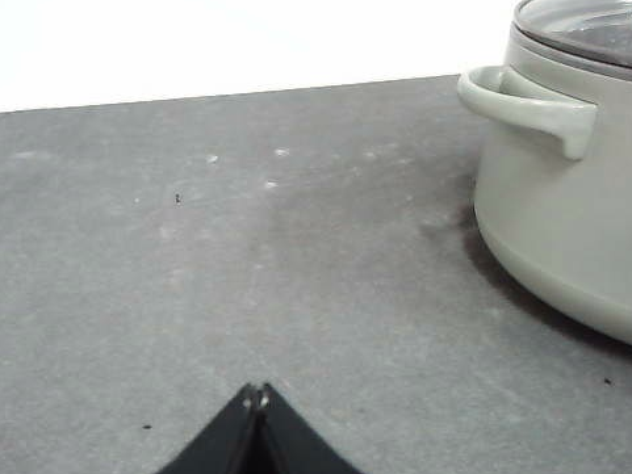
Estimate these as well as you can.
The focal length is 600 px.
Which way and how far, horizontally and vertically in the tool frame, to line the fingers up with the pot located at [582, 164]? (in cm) Right 14.4 centimeters; up 2.8 centimeters.
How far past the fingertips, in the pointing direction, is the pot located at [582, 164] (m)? About 0.152 meters.
